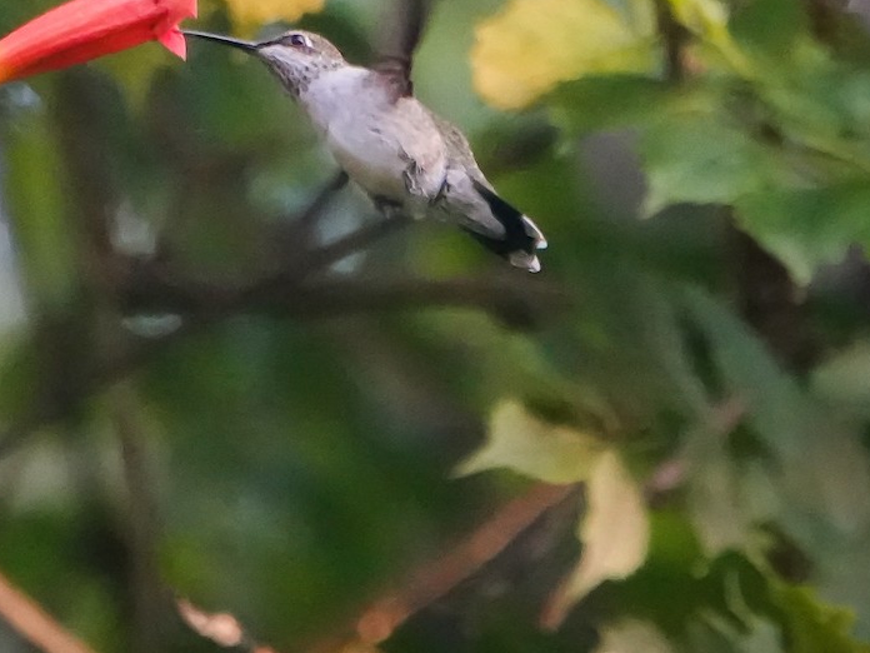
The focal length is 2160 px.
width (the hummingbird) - 21 mm
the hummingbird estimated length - 87 mm
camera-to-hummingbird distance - 438 mm
